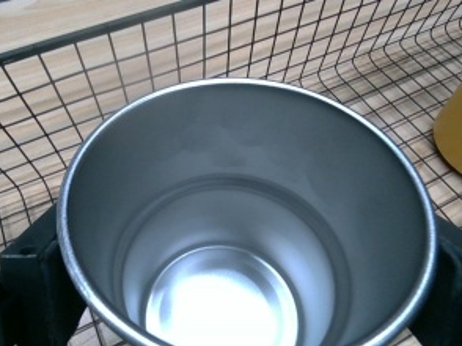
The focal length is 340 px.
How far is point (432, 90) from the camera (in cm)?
20.6
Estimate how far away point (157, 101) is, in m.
0.082
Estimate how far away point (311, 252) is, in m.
0.102
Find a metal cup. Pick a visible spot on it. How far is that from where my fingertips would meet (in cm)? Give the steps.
Where the fingertips would meet: pixel (225, 211), depth: about 11.4 cm
Metal cup: pixel (245, 224), depth: about 11.7 cm
Ahead = object depth - fingertip depth = 11.7 - 11.4 = 0.3 cm
Right of the fingertips: about 0.7 cm
Down from the fingertips: about 0.5 cm
Distance = sqrt(ahead^2 + right^2 + down^2) = sqrt(0.3^2 + 0.7^2 + 0.5^2) = 0.9 cm
